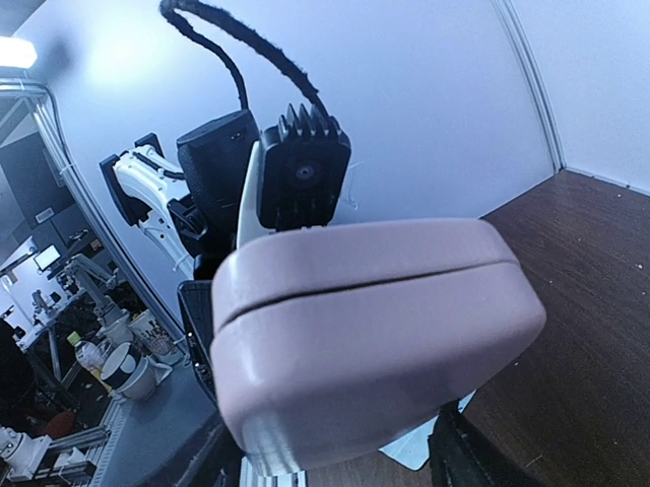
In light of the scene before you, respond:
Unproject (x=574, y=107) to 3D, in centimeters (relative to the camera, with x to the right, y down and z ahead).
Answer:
(52.4, -28.9, 57.2)

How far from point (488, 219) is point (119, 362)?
84.0cm

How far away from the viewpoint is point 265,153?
12.7 cm

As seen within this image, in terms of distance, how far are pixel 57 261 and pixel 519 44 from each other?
4214mm

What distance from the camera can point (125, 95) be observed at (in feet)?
1.808

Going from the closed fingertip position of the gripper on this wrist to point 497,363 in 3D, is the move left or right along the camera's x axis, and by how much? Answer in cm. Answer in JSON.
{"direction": "right", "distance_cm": 3.5}

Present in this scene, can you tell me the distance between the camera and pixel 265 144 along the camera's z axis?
0.414ft

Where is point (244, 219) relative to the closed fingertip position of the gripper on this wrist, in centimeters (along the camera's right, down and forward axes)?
(-4.7, -6.6, 8.7)

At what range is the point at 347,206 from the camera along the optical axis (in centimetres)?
70.3

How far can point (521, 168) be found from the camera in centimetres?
72.3

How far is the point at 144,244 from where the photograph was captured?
2.161 feet

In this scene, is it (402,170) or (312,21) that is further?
(402,170)

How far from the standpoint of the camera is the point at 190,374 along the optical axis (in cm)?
68.0

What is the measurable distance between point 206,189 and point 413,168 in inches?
21.75

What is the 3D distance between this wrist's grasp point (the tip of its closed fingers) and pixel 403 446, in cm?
30.9

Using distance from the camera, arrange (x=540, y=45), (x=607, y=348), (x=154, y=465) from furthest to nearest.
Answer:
1. (x=540, y=45)
2. (x=154, y=465)
3. (x=607, y=348)

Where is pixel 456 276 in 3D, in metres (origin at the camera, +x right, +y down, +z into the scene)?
(0.024, 0.007, 0.062)

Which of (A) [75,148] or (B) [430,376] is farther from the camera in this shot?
(A) [75,148]

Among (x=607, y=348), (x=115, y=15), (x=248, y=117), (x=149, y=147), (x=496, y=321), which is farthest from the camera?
(x=115, y=15)

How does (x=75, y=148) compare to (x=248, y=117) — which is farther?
(x=75, y=148)

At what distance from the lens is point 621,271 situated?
0.362m

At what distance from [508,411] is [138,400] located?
75.7 centimetres

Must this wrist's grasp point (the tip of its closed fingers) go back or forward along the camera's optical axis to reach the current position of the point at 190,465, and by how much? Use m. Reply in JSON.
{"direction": "back", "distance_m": 0.033}

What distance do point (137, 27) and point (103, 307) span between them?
104.0cm

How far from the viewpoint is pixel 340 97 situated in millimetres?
627

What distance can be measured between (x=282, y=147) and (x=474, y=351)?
0.100m

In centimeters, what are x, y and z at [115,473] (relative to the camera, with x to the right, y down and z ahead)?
(-41.1, 44.4, 46.5)
